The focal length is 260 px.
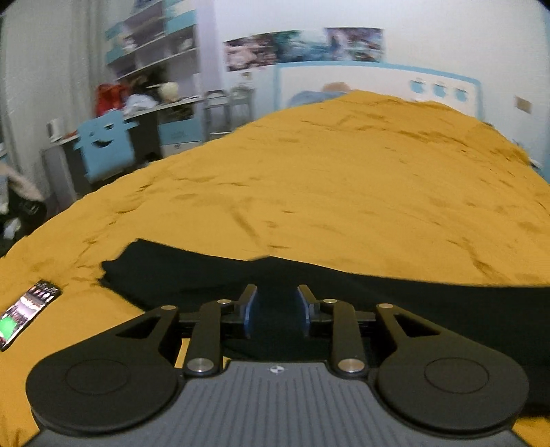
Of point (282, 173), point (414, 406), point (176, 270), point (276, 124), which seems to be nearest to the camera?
point (414, 406)

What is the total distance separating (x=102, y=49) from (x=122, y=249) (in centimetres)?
330.9

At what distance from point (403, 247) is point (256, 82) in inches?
83.14

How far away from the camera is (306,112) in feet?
4.105

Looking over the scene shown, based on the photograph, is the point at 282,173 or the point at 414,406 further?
the point at 282,173

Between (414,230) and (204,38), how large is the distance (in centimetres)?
233.0

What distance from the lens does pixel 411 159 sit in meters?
0.821

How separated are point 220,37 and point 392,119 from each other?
5.847ft

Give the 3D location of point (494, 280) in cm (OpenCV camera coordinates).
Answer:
(34.0, 7.4, 29.5)

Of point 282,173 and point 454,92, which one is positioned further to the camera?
point 454,92

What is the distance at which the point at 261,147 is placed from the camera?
2.955 feet

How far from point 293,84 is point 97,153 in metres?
1.668

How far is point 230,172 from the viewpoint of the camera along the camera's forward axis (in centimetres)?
70.5

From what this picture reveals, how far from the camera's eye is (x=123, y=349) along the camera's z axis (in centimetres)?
6.4

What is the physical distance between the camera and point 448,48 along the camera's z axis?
1.250m

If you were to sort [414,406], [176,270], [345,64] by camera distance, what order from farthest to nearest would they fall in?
1. [345,64]
2. [176,270]
3. [414,406]

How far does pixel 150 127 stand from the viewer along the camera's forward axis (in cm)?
216.5

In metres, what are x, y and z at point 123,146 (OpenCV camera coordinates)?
(-1.239, -0.701, 1.763)

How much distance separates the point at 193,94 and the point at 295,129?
1.493 m

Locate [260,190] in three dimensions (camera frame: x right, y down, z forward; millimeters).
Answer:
(-39, -100, 614)

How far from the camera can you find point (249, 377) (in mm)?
61

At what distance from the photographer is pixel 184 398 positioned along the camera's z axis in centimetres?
5.2

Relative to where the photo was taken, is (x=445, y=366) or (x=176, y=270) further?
(x=176, y=270)
